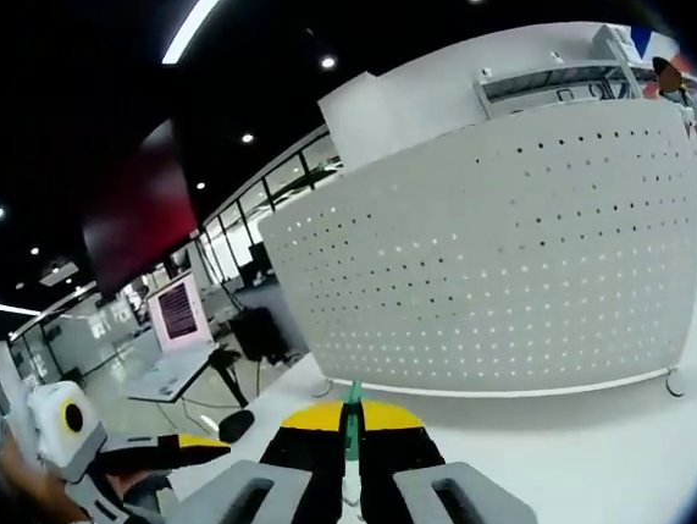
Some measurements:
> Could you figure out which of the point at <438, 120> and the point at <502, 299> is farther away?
That would be the point at <438, 120>.
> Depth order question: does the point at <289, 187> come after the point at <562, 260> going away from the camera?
yep
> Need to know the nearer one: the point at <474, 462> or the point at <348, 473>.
The point at <474, 462> is nearer the lens.
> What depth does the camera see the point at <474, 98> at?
About 194.8 cm from the camera.
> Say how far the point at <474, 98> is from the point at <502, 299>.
Somewhere around 259.0 cm.
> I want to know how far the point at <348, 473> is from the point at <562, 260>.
Somewhere around 38.8 cm.
